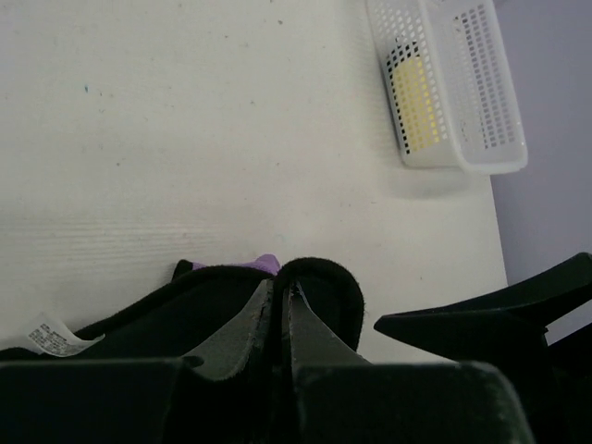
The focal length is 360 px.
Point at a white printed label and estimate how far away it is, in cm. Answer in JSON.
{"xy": [46, 333], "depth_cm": 23.7}
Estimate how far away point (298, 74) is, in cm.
43.7
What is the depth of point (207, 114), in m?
0.35
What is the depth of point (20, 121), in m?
0.25
